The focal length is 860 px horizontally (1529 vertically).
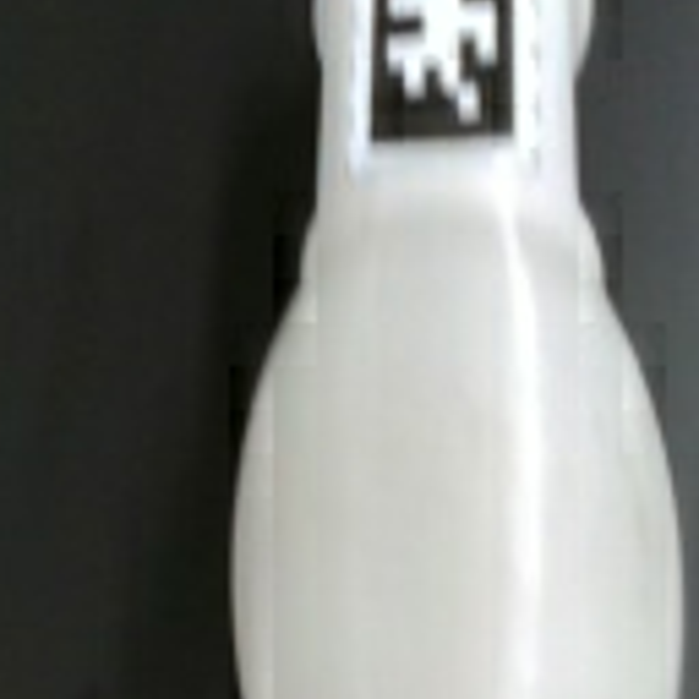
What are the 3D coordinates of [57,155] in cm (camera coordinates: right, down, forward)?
(-5.5, -2.0, 16.1)

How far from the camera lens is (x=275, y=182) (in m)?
0.162

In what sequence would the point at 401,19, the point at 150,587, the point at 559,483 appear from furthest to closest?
the point at 150,587 → the point at 401,19 → the point at 559,483

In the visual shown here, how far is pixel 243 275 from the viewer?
159 mm

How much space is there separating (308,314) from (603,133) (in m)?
0.078

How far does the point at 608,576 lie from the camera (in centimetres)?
10.3

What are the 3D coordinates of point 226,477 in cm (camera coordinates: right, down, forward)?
(-2.2, 1.3, 15.2)

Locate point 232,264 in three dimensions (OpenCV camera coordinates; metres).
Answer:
(-0.022, -0.009, 0.159)

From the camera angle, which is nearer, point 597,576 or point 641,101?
point 597,576

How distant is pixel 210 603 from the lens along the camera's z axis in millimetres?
149

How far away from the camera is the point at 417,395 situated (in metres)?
0.104

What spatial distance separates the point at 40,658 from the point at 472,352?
85 millimetres

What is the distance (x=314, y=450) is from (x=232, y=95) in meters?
0.068

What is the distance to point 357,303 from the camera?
0.357 feet

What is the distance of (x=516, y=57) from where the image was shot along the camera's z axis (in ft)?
0.396

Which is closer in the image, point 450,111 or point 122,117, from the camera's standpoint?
point 450,111

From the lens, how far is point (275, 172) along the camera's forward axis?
0.532 feet

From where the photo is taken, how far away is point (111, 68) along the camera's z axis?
16.4 cm

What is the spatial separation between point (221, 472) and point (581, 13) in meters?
0.074

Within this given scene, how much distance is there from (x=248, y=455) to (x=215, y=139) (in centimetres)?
5.7

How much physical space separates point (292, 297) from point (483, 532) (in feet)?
0.215

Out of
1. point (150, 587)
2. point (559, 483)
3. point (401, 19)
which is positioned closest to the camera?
point (559, 483)

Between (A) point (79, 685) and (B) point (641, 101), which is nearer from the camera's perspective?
(A) point (79, 685)
